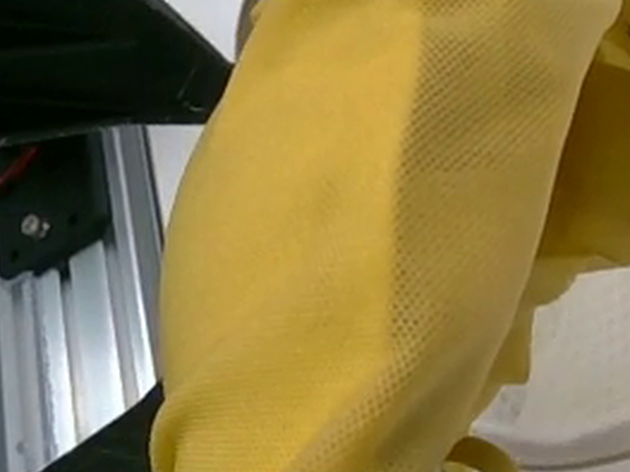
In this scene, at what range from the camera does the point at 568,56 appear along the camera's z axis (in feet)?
0.27

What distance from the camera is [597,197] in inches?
4.77

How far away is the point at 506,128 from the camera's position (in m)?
0.08

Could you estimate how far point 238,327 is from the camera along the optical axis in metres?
0.08

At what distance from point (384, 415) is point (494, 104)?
2.6 centimetres

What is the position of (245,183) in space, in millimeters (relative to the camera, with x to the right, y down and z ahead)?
(-6, -5, 83)

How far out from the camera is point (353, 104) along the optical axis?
0.08 metres

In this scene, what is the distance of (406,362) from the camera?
68 millimetres

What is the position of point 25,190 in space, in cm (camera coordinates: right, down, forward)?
(-14.6, -2.3, 47.1)

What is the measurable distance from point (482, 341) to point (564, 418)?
0.20 meters

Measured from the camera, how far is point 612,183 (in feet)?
0.39

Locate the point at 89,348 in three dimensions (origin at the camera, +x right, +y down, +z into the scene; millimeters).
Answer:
(-101, 50, 422)

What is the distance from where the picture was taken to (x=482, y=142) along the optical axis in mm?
74

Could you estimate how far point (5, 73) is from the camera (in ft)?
0.67

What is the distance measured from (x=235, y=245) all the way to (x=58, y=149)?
0.41 metres

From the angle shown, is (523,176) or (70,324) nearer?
(523,176)

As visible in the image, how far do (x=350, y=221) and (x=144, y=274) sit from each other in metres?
0.35

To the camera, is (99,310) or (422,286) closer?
(422,286)

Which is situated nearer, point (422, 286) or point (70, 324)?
point (422, 286)

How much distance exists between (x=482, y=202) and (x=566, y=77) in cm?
1.6
